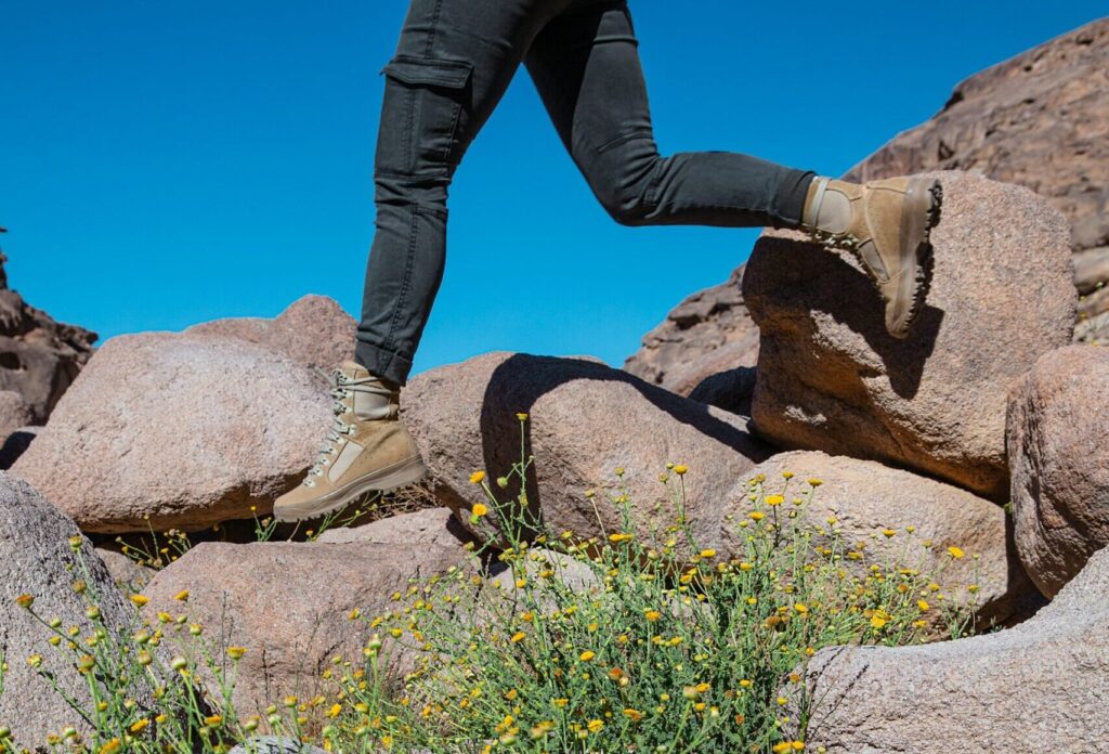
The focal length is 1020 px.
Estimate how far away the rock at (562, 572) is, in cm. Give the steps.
Edges: (490, 579), (599, 577)
Actual size ~ 35.2 cm
Size in pixels = sqrt((599 - 490)**2 + (579 - 577)**2) = 109 px
Distance from the camera = focal length * actual size / size in pixels = 1020 * 35.2 / 109 = 329.4 cm
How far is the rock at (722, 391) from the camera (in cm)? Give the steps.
Edges: (688, 395), (753, 395)
Actual size ~ 30.5 cm
Size in pixels = 753 - 688 = 65 px
Distance from the camera = focal length * actual size / size in pixels = 1020 * 30.5 / 65 = 478.6 cm
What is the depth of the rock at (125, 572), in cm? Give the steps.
Edges: (95, 549), (152, 579)
Actual size ~ 26.2 cm
Size in pixels = sqrt((152 - 95)**2 + (579 - 549)**2) = 64 px
Distance from the camera = focal length * actual size / size in pixels = 1020 * 26.2 / 64 = 417.6 cm
